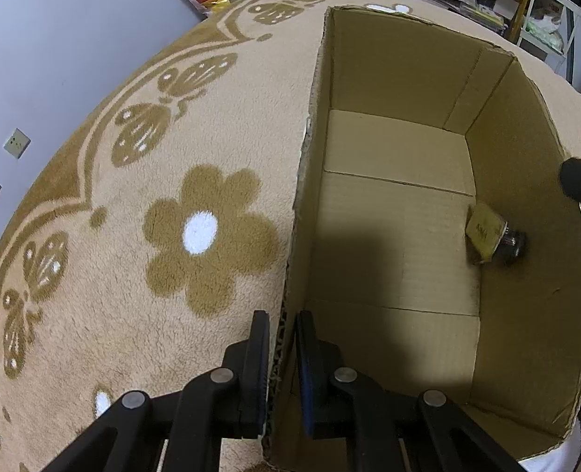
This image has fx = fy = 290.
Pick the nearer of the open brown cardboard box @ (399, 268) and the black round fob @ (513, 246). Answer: The black round fob
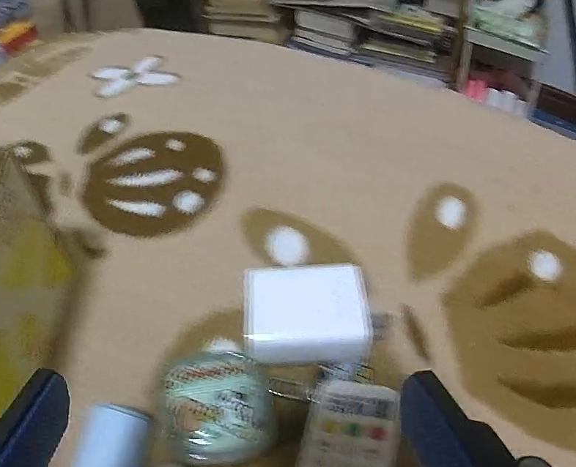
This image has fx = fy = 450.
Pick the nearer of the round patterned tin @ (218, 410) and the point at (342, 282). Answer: The round patterned tin @ (218, 410)
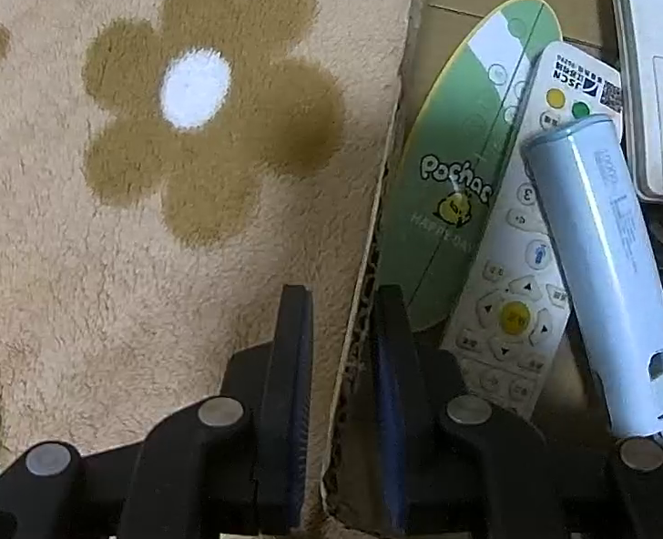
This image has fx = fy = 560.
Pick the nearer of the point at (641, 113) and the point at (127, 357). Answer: The point at (641, 113)
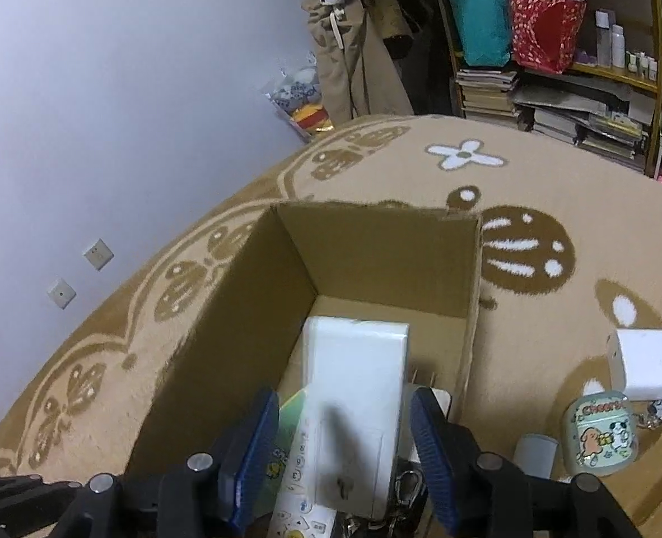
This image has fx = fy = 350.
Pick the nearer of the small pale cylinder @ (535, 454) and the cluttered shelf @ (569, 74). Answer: The small pale cylinder
